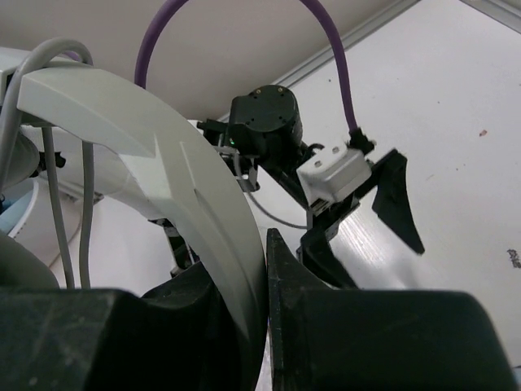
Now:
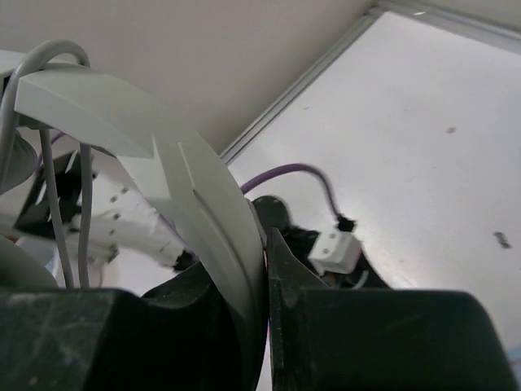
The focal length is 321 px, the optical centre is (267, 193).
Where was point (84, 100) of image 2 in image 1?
moved
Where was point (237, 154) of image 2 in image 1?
hidden
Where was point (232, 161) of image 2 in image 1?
hidden
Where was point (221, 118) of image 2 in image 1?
[235, 74]
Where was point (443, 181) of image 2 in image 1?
[463, 185]
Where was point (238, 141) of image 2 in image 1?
hidden
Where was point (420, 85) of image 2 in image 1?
[458, 78]
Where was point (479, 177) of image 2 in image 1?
[503, 188]
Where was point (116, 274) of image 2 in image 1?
[98, 217]
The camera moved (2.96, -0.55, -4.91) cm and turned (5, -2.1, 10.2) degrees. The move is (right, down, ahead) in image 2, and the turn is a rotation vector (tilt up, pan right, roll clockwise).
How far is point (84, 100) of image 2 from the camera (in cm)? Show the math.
Same point in image 1: it moved, so can't triangulate
Depth by eye ≈ 8.1 cm
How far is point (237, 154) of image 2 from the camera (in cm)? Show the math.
Same point in image 1: hidden, so can't triangulate
Depth by eye ≈ 85.8 cm
